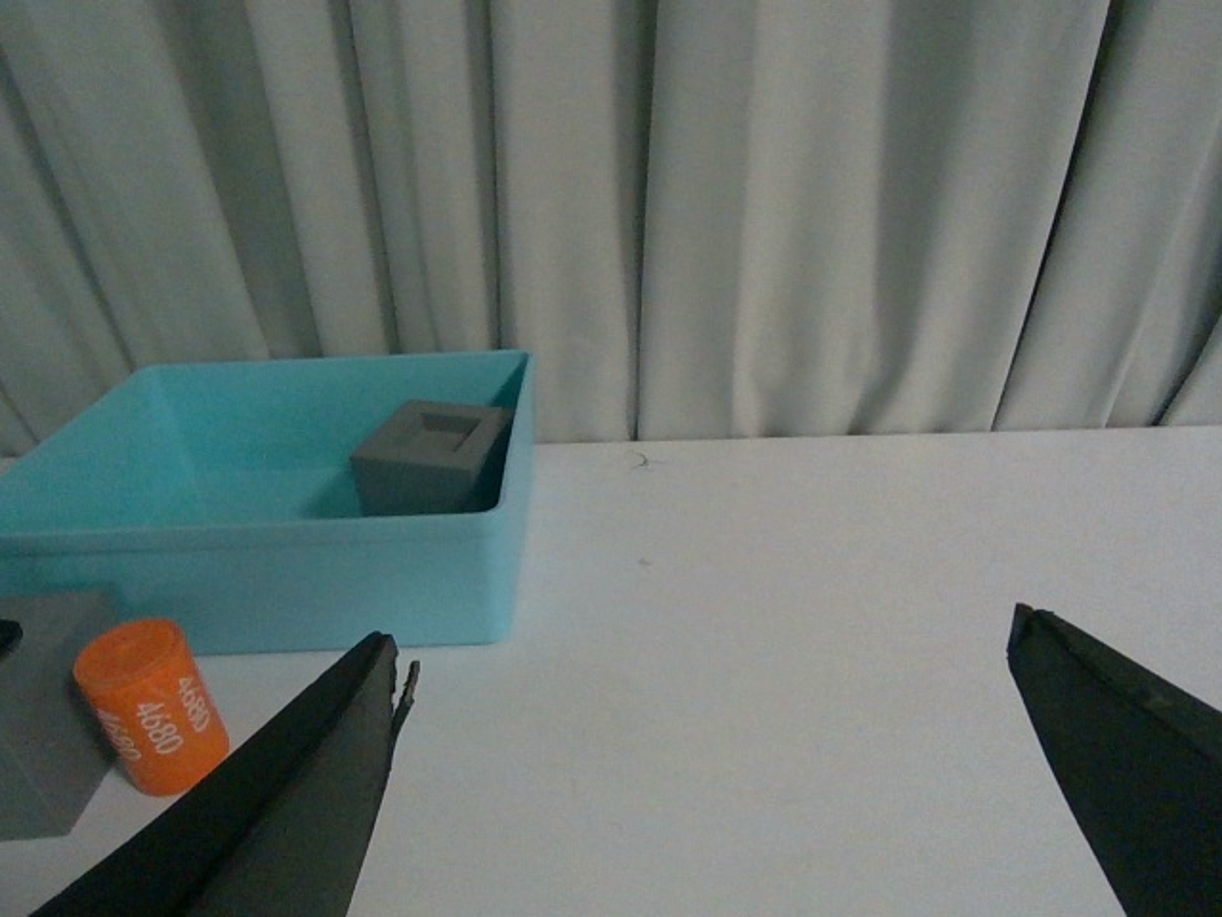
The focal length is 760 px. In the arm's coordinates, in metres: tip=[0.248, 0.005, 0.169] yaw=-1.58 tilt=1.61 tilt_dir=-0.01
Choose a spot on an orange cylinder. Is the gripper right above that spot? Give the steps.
Orange cylinder: at (138, 677)
Spot straight below the gripper: below the image
Error right in the image: about -0.233 m
Error up in the image: about 0.185 m
Image right, in the arm's axes = (cos(yaw), sin(yaw)) = (cos(-1.58), sin(-1.58)) = (-0.009, -1.000)
Image up, in the arm's axes = (-sin(yaw), cos(yaw)) = (1.000, -0.009)
Move = error right * image right + error up * image up = -0.233 * (-0.009, -1.000) + 0.185 * (1.000, -0.009) = (0.187, 0.231) m
Goal = tip + move = (0.248, 0.005) + (0.187, 0.231) = (0.435, 0.236) m
Length of the move = sqrt(0.187^2 + 0.231^2) = 0.297 m
Lined up (within 0.02 m)? 0.297 >= 0.02, so no
